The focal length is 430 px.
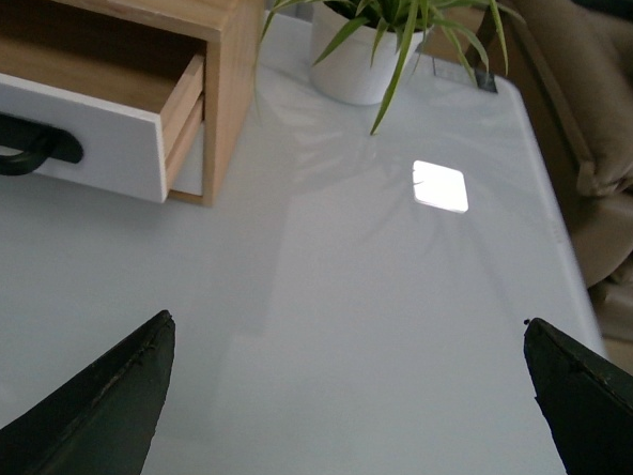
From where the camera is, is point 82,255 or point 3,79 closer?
point 3,79

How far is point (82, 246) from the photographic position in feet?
1.37

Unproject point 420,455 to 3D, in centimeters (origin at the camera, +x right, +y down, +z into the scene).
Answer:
(9.2, 19.2, 37.5)

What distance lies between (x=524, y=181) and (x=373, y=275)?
0.35m

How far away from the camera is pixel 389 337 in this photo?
442mm

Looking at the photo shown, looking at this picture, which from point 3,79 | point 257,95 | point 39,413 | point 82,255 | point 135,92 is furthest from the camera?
point 257,95

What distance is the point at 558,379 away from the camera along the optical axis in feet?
0.28

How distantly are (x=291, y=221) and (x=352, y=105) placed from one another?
0.918 ft

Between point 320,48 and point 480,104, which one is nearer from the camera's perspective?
point 320,48

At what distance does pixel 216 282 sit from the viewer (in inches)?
17.01

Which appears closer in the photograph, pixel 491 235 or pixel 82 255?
pixel 82 255

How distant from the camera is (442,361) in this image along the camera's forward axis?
1.440 ft

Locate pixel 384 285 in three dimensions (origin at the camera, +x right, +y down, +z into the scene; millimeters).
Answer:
(77, 54, 482)

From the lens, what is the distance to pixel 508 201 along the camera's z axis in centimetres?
63.3

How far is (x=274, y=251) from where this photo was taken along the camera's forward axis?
47.3 cm

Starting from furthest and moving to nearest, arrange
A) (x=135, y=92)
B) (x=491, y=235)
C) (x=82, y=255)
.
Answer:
(x=491, y=235), (x=82, y=255), (x=135, y=92)

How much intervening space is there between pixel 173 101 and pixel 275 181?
24.3 cm

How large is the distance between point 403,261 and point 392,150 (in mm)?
206

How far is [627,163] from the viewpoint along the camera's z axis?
0.93 meters

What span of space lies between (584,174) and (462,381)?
0.77m

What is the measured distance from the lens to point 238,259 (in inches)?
17.91

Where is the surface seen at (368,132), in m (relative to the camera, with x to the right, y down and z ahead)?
(0.080, -0.162, 0.654)

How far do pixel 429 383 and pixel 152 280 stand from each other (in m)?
0.29
